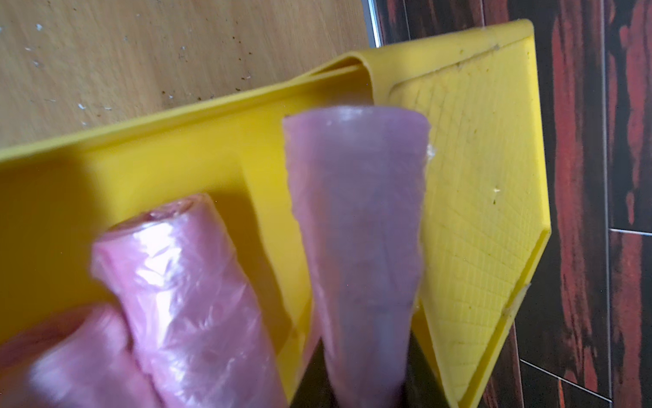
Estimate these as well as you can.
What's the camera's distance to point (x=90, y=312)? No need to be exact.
10 centimetres
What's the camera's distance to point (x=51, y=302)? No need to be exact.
11 centimetres
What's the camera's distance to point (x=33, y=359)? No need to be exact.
9 centimetres
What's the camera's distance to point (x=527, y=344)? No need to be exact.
42 centimetres
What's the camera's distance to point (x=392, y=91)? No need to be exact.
11 centimetres
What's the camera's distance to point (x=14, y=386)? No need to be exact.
8 centimetres
